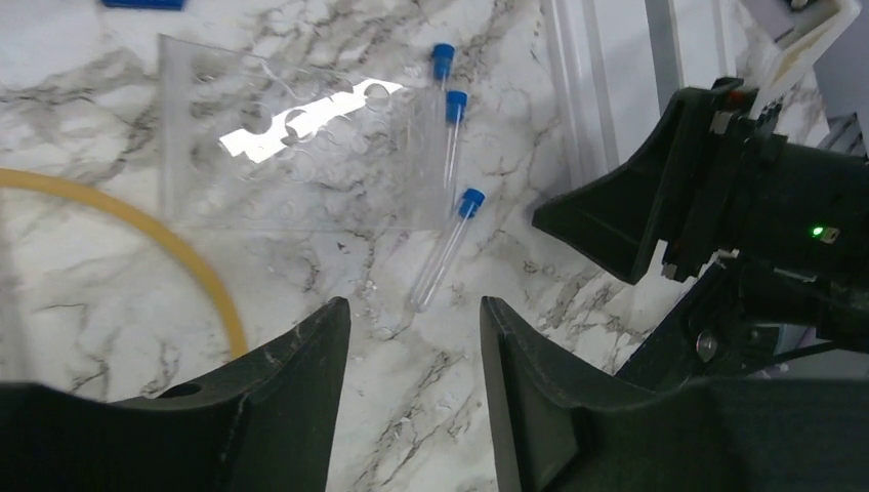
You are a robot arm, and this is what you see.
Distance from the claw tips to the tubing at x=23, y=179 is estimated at 0.166 m.
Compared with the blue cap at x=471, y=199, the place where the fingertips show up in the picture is lower.
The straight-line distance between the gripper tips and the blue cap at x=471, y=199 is 0.141 m.
